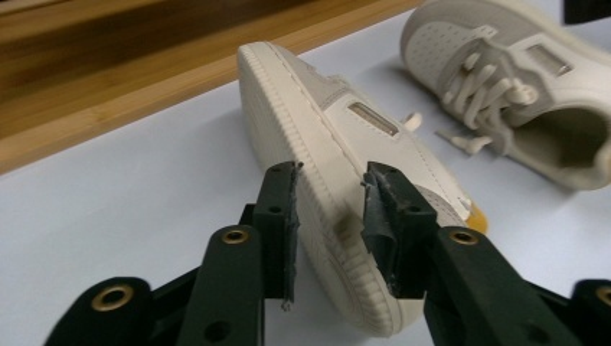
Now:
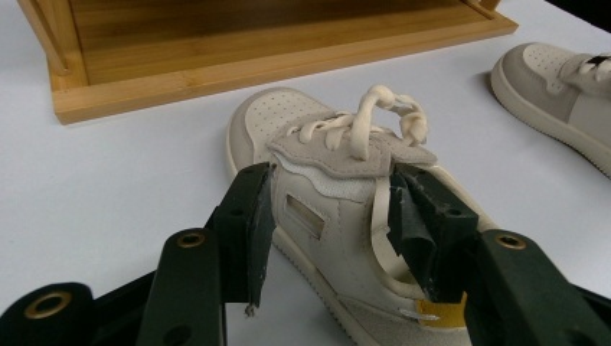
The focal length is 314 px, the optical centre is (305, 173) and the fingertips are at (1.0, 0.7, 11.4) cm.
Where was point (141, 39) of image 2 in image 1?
[53, 82]
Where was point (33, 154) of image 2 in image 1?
out of view
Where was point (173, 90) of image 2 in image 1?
[82, 128]
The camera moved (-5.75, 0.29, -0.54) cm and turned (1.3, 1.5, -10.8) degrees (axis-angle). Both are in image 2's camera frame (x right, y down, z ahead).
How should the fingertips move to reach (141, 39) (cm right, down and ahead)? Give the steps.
Match in image 1: (53, 82)
Lens distortion: small
With the camera's turn undone = (53, 82) rotated by (-1.3, -1.5, 10.8) degrees = (63, 41)
Parallax in x = 63 - 141 = -78 px
Pixels from centre = 63 - 305 = -242 px
Depth = (focal length * move right - pixels from centre * move ahead) / parallax = (314 * (-5.75) - (-242) * (-0.54)) / (-78) = (-1805.5 - 130.68) / (-78) = -1936.18 / (-78) = 24.8 cm
Right of the camera = (x - centre x) * depth / focal length = (141 - 305) * 24.8 / 314 = -13.0 cm
Down from the camera = (y - centre y) * depth / focal length = (39 - 173) * 24.8 / 314 = -10.6 cm
Offset = (right, down, depth) - fingertips = (-13.0, -10.6, 24.8) - (1.0, 0.7, 11.4) = (-14.0, -11.3, 13.4) cm
Between the fingers? no
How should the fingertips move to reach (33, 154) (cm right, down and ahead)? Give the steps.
Match in image 1: out of view, so can't triangulate
Depth: about 17.1 cm
Right of the camera: about -15.0 cm
Down from the camera: about -1.0 cm
Offset = (right, down, depth) - fingertips = (-15.0, -1.0, 17.1) - (1.0, 0.7, 11.4) = (-16.0, -1.7, 5.7) cm
Between the fingers? no
